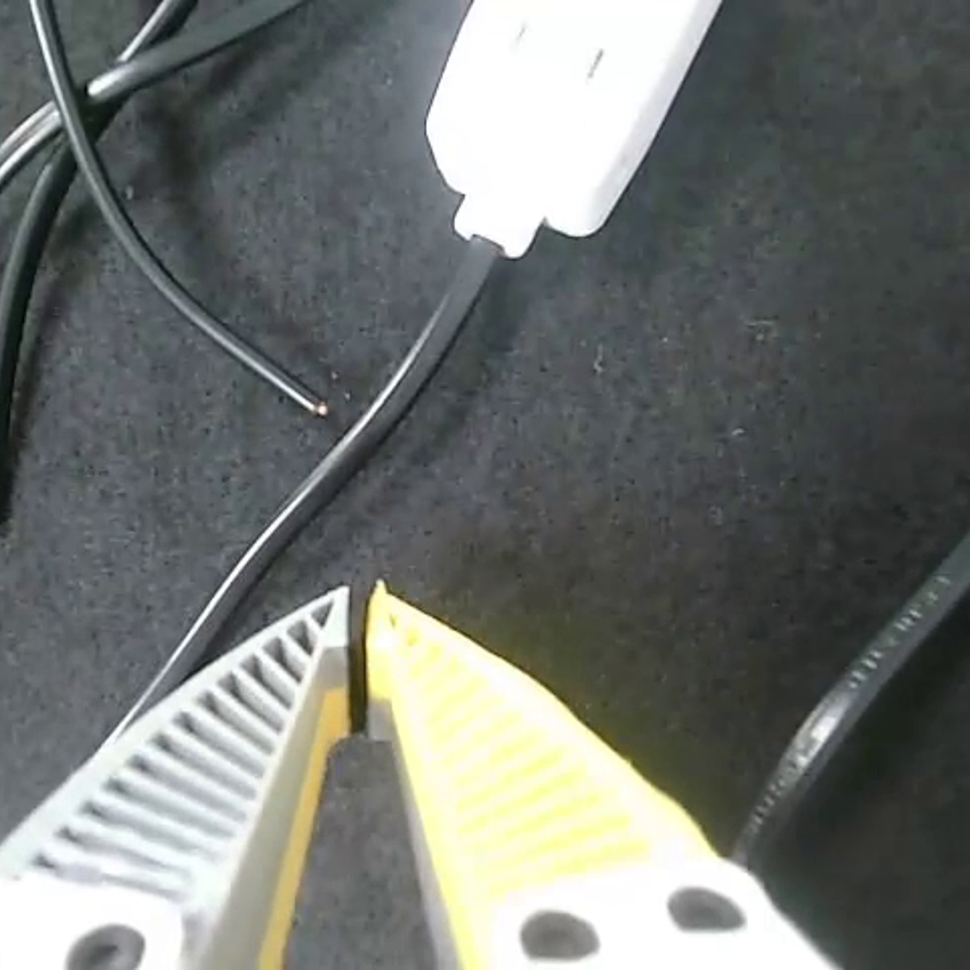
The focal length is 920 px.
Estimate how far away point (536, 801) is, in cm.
8.9
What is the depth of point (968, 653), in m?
0.125
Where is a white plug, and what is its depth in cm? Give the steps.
Position in the image: (556, 89)
Endpoints: (451, 50), (649, 147)
Size in the image = √((649 − 451)² + (147 − 50)²) = 220 px
True size ≈ 3.2 cm
Distance from the camera = focal length × true size ÷ size in the image = 920 × 3.2 ÷ 220 = 13.4 cm
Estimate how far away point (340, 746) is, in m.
0.140
